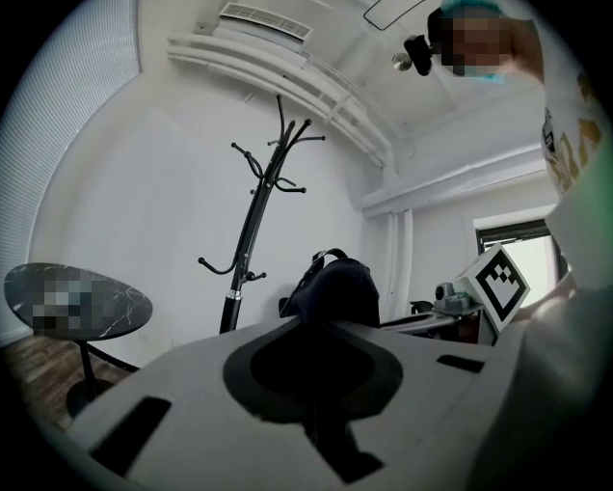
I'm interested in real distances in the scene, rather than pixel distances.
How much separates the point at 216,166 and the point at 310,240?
1.022m

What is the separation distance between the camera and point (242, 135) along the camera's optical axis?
110.0cm

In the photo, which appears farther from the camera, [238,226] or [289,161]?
[289,161]

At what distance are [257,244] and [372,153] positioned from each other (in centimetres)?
187.1

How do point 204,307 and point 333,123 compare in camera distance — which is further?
point 333,123

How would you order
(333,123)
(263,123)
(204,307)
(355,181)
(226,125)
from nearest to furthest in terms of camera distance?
1. (204,307)
2. (226,125)
3. (263,123)
4. (333,123)
5. (355,181)

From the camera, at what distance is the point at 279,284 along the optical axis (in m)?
1.111

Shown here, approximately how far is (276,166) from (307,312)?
0.511 m

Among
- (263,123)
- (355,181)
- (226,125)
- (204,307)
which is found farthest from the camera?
(355,181)

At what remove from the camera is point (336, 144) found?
5.490 feet

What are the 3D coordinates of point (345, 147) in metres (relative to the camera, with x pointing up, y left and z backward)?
(1.365, -0.539, -1.749)

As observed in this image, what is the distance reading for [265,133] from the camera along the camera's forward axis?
47.72 inches

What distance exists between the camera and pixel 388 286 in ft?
4.327

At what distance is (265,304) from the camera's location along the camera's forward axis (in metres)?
1.039

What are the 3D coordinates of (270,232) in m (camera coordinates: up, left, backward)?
(0.100, 0.287, -1.132)

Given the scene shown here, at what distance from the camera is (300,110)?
1.466 metres

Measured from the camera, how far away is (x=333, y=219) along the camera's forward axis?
1.477 m

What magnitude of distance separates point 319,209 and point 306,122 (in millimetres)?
1049

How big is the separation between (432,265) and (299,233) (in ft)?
4.227

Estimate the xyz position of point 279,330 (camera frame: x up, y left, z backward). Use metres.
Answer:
(-0.055, 0.017, -0.086)

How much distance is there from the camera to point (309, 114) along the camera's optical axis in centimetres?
152.6

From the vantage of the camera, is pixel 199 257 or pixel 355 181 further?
pixel 355 181

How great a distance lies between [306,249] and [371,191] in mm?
1362
